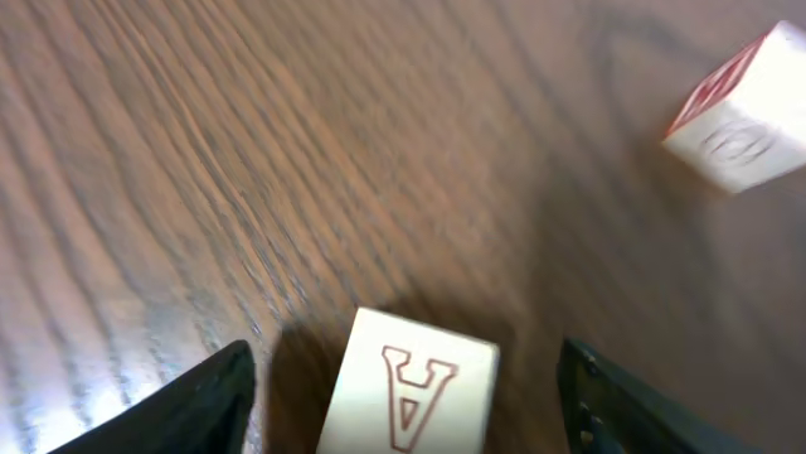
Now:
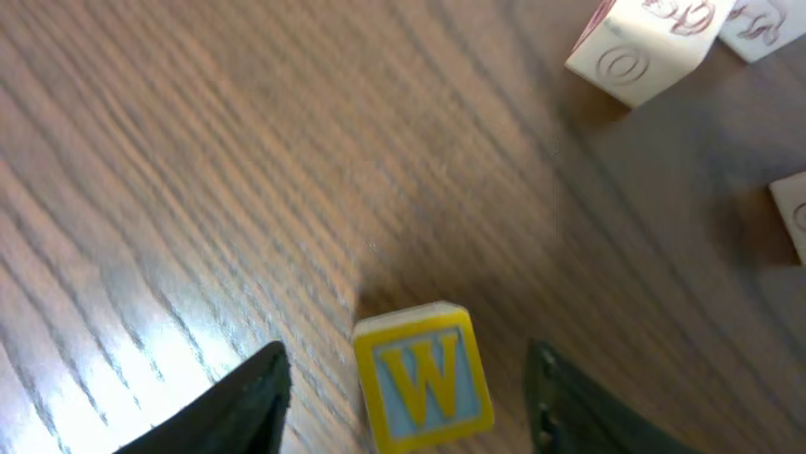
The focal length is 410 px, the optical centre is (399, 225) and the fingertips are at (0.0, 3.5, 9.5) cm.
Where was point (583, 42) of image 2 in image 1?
[689, 122]
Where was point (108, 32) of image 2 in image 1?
[197, 51]
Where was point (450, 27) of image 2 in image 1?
[548, 93]
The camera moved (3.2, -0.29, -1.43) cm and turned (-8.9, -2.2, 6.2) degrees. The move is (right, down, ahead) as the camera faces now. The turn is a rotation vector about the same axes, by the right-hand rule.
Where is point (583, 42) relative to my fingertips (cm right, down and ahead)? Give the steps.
Same point in image 1: (689, 122)
Lens distortion: small
With the camera's turn undone = (689, 122) rotated by (8.9, 2.2, -6.2) degrees = (714, 11)
Parallax in x = 714 - 583 = 131 px
Pixels from centre = 714 - 399 = 315 px
Depth = (focal length × move right - pixels from centre × move ahead) / parallax = (410 × 3.2 - 315 × (-1.43)) / 131 = (1312 - (-450.45)) / 131 = 1762.45 / 131 = 13.5 cm
Right of the camera = (x - centre x) × depth / focal length = (583 - 399) × 13.5 / 410 = 6.1 cm
Down from the camera = (y - centre y) × depth / focal length = (42 - 225) × 13.5 / 410 = -6.0 cm
From the fingertips = (right, down, depth) - fingertips = (6.1, -6.0, 13.5) - (0.0, 3.5, 9.5) = (6.1, -9.5, 4.0) cm
Between the fingers? no
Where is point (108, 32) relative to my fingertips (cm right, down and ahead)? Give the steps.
Same point in image 1: (197, 51)
Lens distortion: small
With the camera's turn undone = (197, 51) rotated by (8.9, 2.2, -6.2) degrees = (179, -1)
Parallax in x = 179 - 108 = 71 px
Pixels from centre = 179 - 399 = -220 px
Depth = (focal length × move right - pixels from centre × move ahead) / parallax = (410 × 3.2 - (-220) × (-1.43)) / 71 = (1312 - 314.6) / 71 = 997.4 / 71 = 14.0 cm
Right of the camera = (x - centre x) × depth / focal length = (108 - 399) × 14.0 / 410 = -9.9 cm
Down from the camera = (y - centre y) × depth / focal length = (32 - 225) × 14.0 / 410 = -6.6 cm
From the fingertips = (right, down, depth) - fingertips = (-9.9, -6.6, 14.0) - (0.0, 3.5, 9.5) = (-9.9, -10.1, 4.5) cm
Between the fingers? no
